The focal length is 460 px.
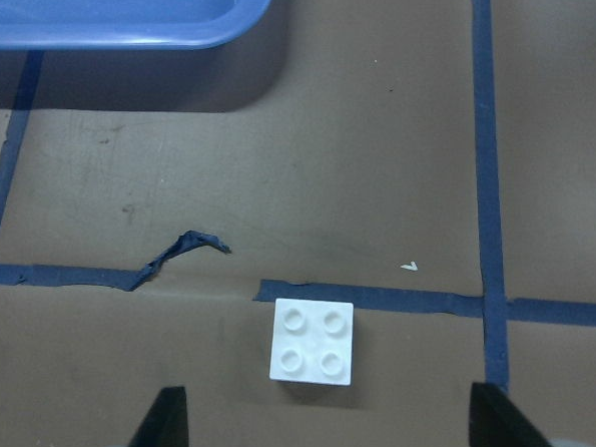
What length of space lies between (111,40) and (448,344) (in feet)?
0.665

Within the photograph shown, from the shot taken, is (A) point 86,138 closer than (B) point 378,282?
No

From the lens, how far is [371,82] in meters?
0.237

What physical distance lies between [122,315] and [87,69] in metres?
0.134

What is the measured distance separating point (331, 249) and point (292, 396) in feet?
0.217

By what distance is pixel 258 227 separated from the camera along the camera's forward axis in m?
0.218

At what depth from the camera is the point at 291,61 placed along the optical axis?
0.796ft

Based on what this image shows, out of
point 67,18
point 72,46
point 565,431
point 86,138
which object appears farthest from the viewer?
point 67,18

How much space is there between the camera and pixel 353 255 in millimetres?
212

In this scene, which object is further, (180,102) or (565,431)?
(180,102)

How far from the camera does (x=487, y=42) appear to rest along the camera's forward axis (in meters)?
0.241

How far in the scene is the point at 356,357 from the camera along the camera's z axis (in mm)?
199

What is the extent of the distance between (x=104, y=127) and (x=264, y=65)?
0.089m

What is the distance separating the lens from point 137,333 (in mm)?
206

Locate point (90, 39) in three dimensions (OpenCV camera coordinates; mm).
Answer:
(-96, -85, 213)

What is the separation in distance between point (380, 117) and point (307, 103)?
0.037 m

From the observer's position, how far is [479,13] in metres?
0.246

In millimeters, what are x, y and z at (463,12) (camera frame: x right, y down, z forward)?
(88, -112, 247)

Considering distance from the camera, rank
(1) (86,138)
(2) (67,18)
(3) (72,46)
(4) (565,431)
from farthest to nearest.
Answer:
1. (2) (67,18)
2. (1) (86,138)
3. (3) (72,46)
4. (4) (565,431)

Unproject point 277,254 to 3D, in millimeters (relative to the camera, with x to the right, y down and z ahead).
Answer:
(-9, 14, 214)

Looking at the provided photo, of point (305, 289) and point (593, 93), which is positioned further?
point (593, 93)

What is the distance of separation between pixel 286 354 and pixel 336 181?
0.085 m

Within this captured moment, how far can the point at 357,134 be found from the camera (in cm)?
22.9
